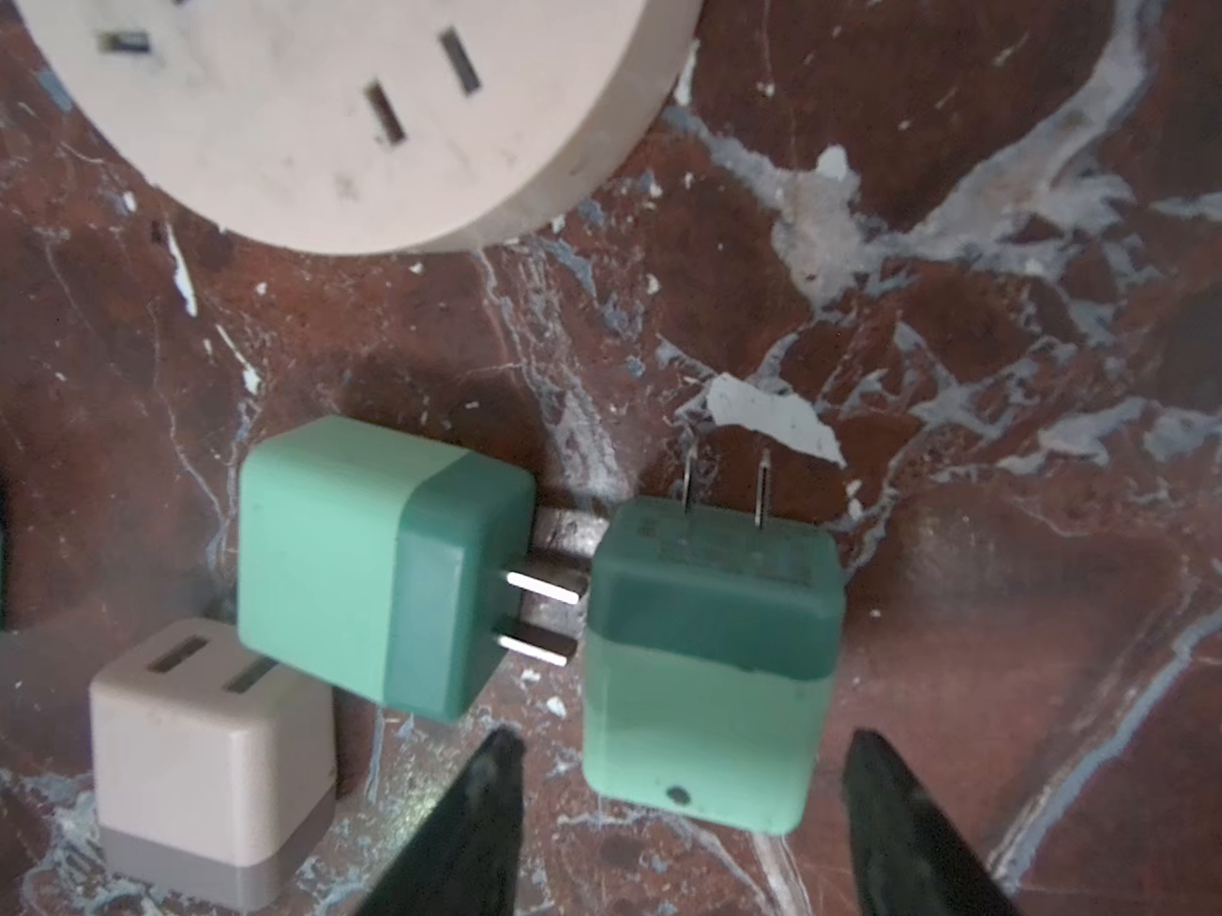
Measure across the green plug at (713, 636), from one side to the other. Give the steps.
Physical size ≈ 4.0 cm
Edge pixels: (588, 617), (836, 655)
Apparent size = sqrt((836 - 588)^2 + (655 - 617)^2) = 251 px
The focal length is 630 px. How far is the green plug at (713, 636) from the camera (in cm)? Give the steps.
Depth = focal length * physical size / apparent size = 630 * 4.0 / 251 = 10.0 cm
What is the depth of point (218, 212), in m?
0.095
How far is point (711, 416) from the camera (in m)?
0.120
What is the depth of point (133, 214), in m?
0.129
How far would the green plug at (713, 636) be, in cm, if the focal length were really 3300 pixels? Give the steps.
Depth = focal length * physical size / apparent size = 3300 * 4.0 / 251 = 52.6 cm
